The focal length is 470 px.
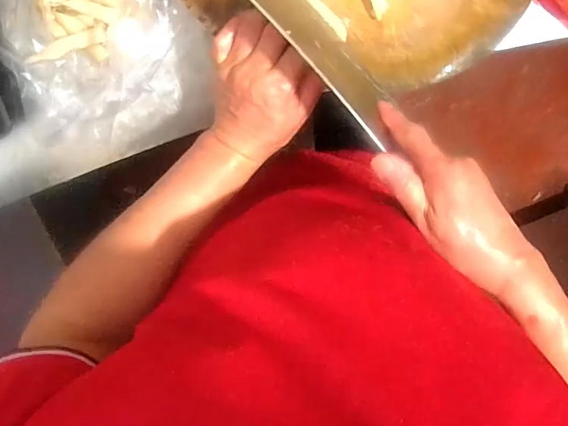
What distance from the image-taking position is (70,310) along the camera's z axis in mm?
333

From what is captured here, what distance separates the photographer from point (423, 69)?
422 mm

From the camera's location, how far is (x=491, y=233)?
0.316m

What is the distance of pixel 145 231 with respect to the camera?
1.244ft

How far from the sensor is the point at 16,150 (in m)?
0.528

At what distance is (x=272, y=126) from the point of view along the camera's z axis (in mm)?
402
